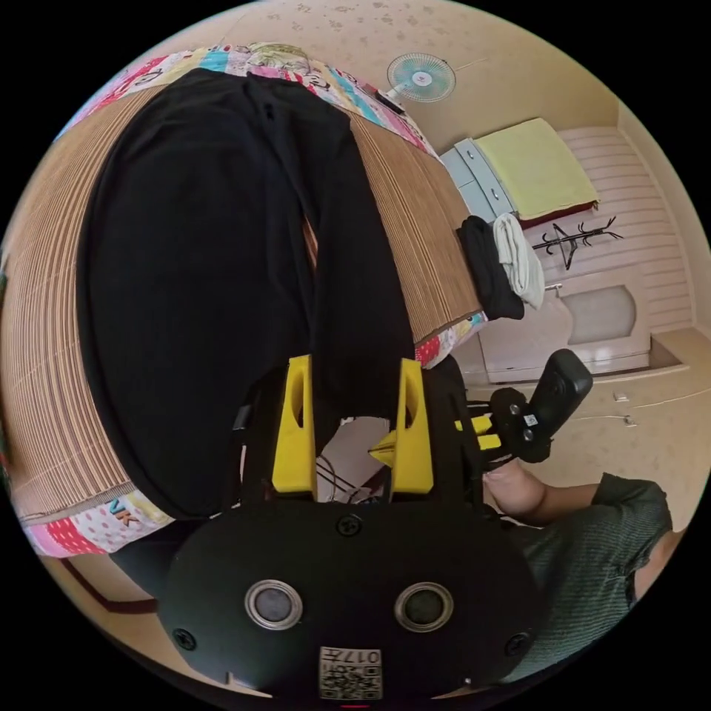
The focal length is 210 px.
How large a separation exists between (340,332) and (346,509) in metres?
0.234

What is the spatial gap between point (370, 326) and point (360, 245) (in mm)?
133

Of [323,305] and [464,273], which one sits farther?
[464,273]

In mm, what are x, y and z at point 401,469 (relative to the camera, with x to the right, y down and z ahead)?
(15, 38, 66)

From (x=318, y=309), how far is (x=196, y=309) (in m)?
0.138

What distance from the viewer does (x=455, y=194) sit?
2.474 ft

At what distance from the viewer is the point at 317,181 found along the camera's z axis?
25.3 centimetres

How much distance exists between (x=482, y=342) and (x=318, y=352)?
2687mm

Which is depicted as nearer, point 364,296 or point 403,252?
point 364,296

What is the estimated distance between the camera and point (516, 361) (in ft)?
6.963

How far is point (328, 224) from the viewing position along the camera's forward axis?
10.42 inches

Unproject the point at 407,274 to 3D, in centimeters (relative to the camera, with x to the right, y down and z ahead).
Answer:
(10.0, -18.2, 40.4)

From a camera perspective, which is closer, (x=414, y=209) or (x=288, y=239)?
(x=288, y=239)

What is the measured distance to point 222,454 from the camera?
17.3cm

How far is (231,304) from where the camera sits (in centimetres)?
19.2

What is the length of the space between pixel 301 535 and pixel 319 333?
224 millimetres

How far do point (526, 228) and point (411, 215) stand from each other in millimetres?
2045

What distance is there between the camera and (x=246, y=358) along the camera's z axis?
7.84 inches

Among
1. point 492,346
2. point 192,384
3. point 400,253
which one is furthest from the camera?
point 492,346

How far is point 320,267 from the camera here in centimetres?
25.3

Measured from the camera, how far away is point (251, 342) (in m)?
0.204

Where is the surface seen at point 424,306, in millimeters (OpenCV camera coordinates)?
(142, -121, 430)

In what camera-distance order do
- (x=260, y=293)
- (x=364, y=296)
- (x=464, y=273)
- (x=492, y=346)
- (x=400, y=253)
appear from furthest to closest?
(x=492, y=346)
(x=464, y=273)
(x=400, y=253)
(x=364, y=296)
(x=260, y=293)
